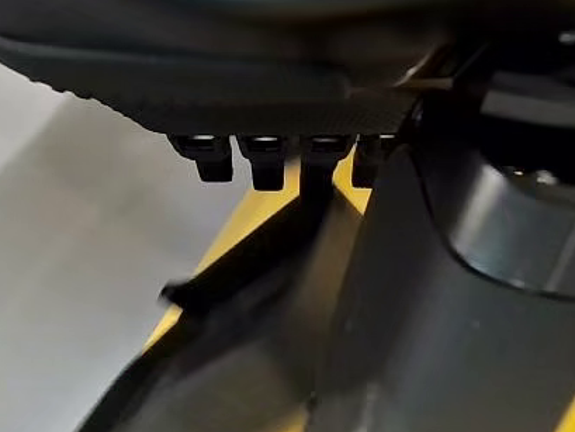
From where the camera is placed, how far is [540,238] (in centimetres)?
5.3

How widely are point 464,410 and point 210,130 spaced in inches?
2.83

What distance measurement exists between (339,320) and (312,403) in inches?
0.96

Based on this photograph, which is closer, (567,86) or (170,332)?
(567,86)

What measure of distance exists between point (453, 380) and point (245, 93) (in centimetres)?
5.4

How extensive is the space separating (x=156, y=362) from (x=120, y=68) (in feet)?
0.337

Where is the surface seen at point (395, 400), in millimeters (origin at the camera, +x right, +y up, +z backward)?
(17, -29, -67)

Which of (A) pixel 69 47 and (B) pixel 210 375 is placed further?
(B) pixel 210 375

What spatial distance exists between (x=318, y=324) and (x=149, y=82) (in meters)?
0.079

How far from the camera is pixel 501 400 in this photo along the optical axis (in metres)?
0.065

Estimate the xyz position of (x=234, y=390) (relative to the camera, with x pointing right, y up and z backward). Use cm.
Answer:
(-1.5, -5.0, -12.2)

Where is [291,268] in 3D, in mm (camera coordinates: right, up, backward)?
(1, -15, -123)

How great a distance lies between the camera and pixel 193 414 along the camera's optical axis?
5.00 inches

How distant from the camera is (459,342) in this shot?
6.1 cm

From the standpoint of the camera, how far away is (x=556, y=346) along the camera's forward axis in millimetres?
60

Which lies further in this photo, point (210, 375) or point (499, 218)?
point (210, 375)

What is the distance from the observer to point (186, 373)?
0.127 m

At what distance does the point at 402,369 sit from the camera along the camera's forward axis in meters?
0.065

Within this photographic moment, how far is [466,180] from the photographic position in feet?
0.175

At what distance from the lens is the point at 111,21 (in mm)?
55
